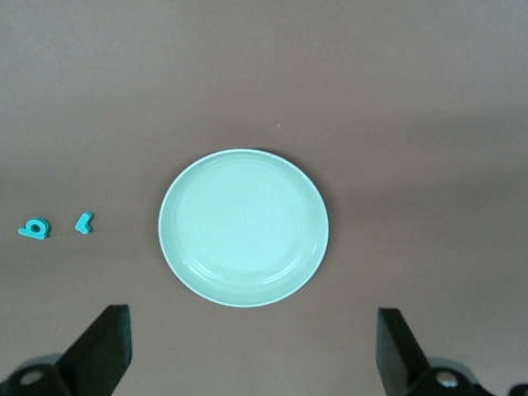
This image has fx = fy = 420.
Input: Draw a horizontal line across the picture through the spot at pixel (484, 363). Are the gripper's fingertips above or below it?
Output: above
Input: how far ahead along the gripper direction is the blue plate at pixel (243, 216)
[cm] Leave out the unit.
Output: 34.8
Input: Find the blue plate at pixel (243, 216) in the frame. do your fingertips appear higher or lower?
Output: lower
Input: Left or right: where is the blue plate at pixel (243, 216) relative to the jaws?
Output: left
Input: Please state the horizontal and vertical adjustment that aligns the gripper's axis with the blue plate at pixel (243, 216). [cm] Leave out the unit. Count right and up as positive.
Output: (-3.8, -4.4)
